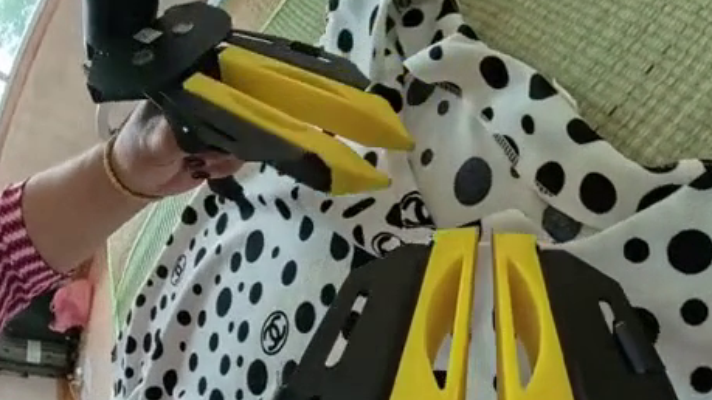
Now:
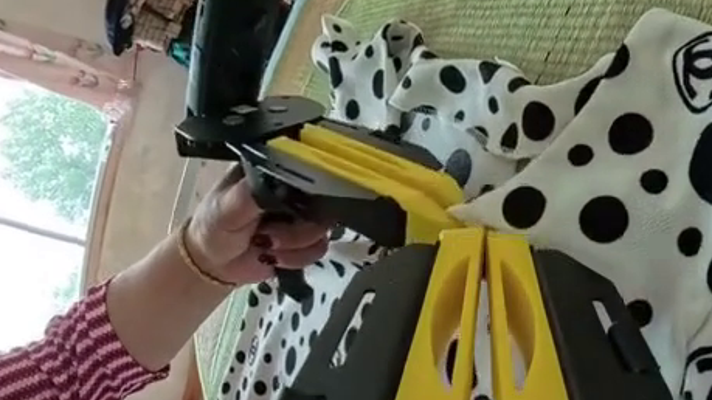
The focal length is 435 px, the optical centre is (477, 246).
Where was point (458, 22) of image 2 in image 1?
[512, 9]
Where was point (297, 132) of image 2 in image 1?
moved
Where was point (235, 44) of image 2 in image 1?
moved
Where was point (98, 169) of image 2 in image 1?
[38, 0]
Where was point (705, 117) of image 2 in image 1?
out of view
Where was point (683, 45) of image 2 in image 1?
out of view
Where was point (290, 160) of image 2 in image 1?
moved
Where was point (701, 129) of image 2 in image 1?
out of view
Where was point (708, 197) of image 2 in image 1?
out of view
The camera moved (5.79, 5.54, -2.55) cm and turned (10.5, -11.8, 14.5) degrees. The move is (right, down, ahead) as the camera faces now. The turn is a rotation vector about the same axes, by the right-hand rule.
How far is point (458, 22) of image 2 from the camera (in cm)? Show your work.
Match in image 1: (512, 9)
Lens distortion: too large to triangulate
Depth by eye: about 30.1 cm
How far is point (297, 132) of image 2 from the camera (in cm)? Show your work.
Match in image 1: it moved, so can't triangulate
Depth by eye: about 20.4 cm
